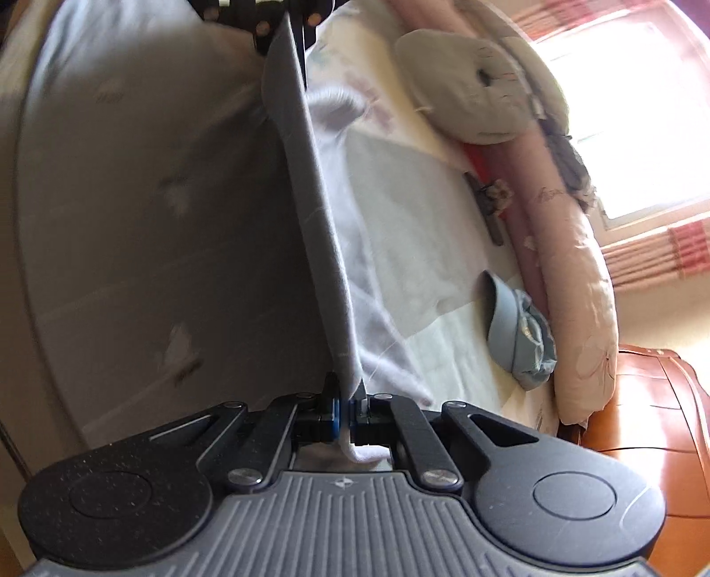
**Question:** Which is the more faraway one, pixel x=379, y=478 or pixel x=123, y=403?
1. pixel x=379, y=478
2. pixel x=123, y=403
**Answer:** 2

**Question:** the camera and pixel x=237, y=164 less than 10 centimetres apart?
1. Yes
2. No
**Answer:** 2

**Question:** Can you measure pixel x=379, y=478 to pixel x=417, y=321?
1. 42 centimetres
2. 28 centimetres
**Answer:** 2

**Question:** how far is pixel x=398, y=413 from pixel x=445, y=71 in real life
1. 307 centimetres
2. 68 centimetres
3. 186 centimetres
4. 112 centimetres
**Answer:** 2

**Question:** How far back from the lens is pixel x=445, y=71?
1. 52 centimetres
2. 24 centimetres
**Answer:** 1

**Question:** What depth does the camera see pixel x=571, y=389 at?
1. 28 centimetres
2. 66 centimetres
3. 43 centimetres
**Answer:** 2

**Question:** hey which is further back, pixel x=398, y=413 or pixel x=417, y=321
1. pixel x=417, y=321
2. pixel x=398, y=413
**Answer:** 1

